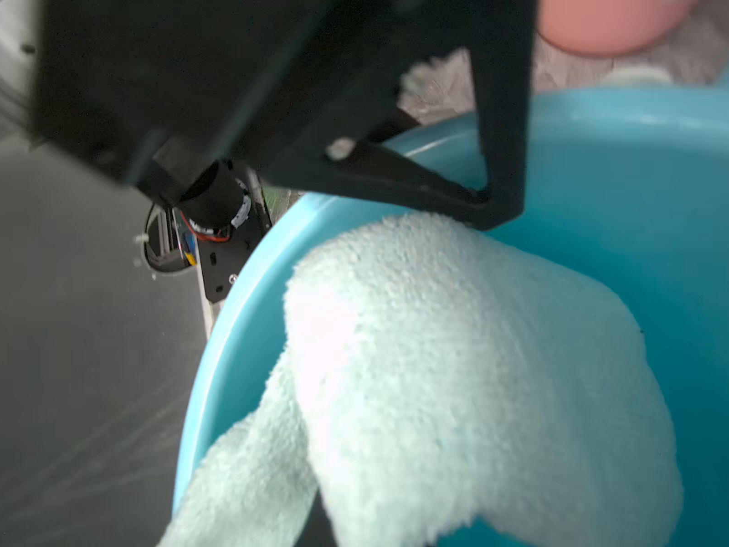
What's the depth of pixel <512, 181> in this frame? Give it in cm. 8.3 centimeters
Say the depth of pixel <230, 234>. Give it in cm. 33.4 centimeters
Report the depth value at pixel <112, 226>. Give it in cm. 37.0 centimeters
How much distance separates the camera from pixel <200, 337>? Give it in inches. 12.1 inches
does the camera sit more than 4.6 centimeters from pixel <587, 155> yes
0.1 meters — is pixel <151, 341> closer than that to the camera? no
